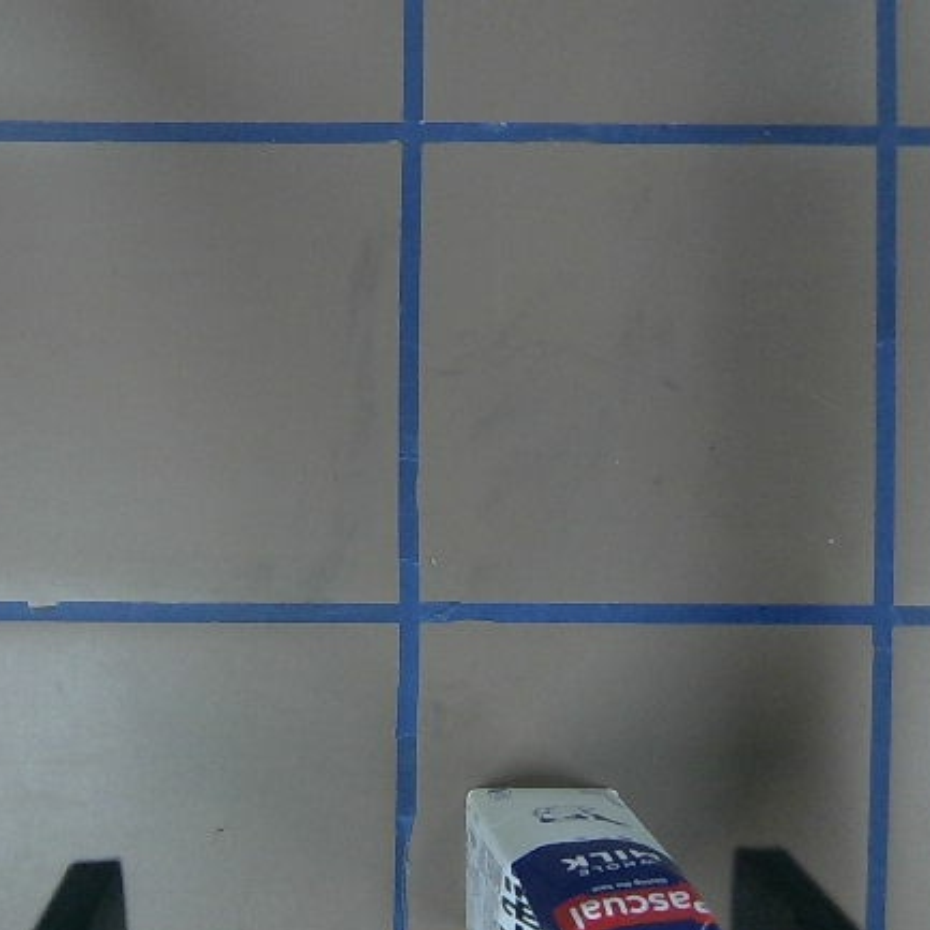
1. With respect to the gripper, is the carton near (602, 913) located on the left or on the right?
right
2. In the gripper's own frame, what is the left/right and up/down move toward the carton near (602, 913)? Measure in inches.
2.9 in right and 3.6 in down
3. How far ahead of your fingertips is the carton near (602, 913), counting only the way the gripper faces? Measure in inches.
6.6 in
